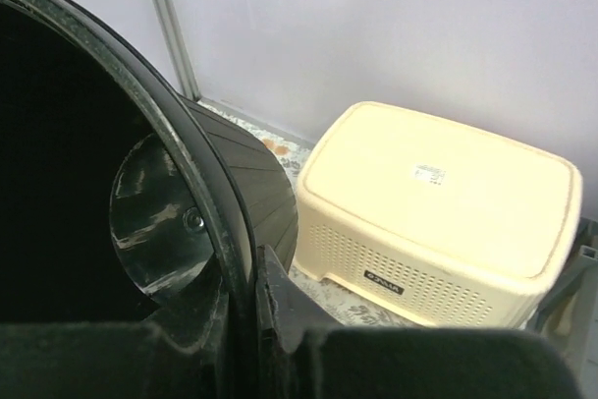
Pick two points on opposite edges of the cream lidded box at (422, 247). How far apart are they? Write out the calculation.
Physical size ≈ 29.6 cm
Edges: (400, 315), (463, 125)
Apparent size = √((463 - 400)² + (315 - 125)²) = 200 px
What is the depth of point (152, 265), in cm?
23.6
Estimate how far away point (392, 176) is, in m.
0.589
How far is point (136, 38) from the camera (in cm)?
90.4
